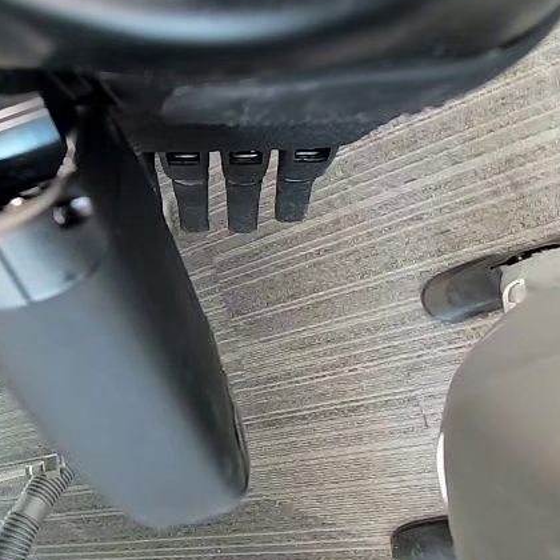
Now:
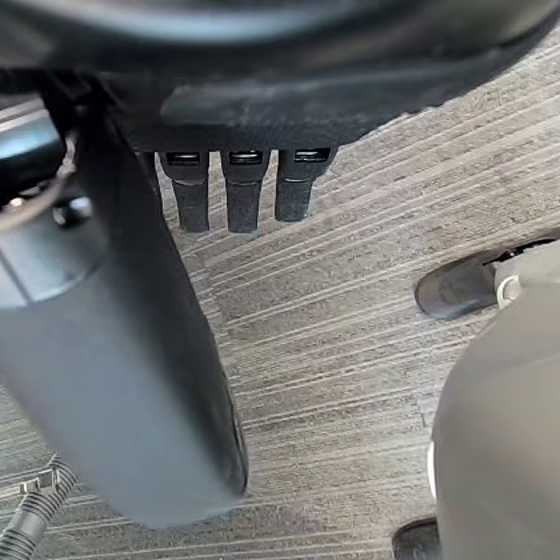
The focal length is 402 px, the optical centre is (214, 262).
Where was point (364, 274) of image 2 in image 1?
[371, 274]
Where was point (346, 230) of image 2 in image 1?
[354, 230]
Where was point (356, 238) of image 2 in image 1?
[364, 238]
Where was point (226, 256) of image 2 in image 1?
[234, 253]
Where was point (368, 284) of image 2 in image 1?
[374, 285]
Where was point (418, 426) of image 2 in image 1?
[419, 426]
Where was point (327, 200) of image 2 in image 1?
[336, 200]
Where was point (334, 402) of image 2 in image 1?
[336, 400]
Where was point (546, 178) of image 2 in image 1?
[557, 184]
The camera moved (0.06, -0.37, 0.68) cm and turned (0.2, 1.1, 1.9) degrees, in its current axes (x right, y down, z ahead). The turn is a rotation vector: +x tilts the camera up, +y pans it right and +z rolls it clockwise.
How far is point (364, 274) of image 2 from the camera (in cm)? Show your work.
In image 1: (371, 274)
Lens distortion: small
With the camera's turn undone = (371, 274) rotated by (-0.2, -1.1, -1.9) degrees = (363, 270)
Shift in y = 270 − 274 = -4 px, too small to triangulate
Depth ≈ 57.6 cm
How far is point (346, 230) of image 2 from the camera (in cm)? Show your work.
In image 1: (354, 230)
Lens distortion: small
With the camera's turn undone = (354, 230) rotated by (-0.2, -1.1, -1.9) degrees = (344, 227)
Shift in y = 227 − 230 = -3 px, too small to triangulate
Depth ≈ 58.8 cm
